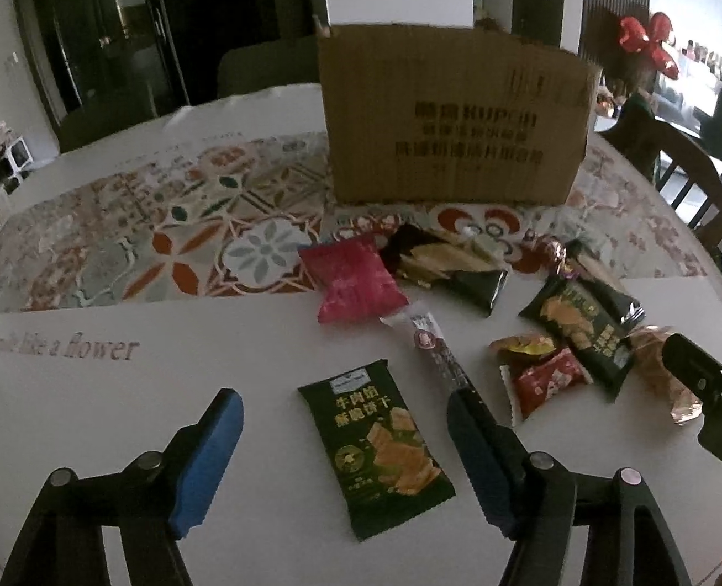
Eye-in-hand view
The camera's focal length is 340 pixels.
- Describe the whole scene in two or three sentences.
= Several wrapped snacks in different colours lie scattered on a covered table, with a brown cardboard box standing behind them. Dark gripper fingers reach in from the bottom of the view. Chairs and a shiny red decoration can be seen in the dim room beyond.
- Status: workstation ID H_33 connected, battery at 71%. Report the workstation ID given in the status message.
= The workstation ID is H_33.
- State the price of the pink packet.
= Can't tell from the photo
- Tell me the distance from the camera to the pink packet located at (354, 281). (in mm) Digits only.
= 208
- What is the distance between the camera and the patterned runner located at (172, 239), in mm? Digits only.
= 286
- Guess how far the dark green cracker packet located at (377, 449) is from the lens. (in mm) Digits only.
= 152
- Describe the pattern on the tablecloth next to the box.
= Colourful floral tile pattern
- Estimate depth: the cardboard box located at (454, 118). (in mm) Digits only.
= 226
